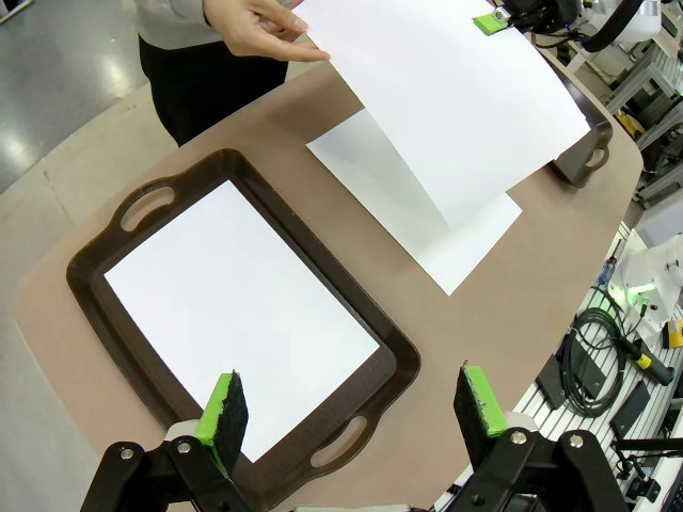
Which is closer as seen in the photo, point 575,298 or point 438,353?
point 438,353

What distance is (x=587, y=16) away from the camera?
36.8 cm

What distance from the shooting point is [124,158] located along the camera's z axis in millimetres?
1391

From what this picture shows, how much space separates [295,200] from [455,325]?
27.7cm

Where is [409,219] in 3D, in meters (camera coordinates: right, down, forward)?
(0.096, -0.060, 0.540)

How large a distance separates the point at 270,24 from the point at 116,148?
4.446 ft

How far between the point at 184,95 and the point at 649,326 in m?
1.177

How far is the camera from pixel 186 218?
1.555ft

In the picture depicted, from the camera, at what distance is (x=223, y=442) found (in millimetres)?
107

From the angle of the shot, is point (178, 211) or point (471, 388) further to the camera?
point (178, 211)

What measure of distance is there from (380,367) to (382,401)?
1.73 inches

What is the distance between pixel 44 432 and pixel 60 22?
222.5 centimetres

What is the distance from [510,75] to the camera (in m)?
0.361

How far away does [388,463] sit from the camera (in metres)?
0.437

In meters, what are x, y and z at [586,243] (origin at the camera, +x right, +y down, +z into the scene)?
(0.439, -0.032, 0.597)

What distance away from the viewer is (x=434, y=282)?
520 millimetres

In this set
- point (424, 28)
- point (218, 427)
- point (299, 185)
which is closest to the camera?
point (218, 427)

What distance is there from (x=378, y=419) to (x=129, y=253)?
0.372m

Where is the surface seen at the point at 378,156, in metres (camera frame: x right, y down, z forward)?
(0.055, -0.157, 0.562)

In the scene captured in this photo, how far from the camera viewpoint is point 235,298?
457mm

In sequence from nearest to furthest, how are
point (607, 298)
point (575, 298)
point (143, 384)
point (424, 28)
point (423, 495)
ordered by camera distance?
point (424, 28), point (143, 384), point (423, 495), point (575, 298), point (607, 298)

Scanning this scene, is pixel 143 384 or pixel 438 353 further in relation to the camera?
pixel 438 353

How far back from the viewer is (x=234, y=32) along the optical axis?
34.7 centimetres
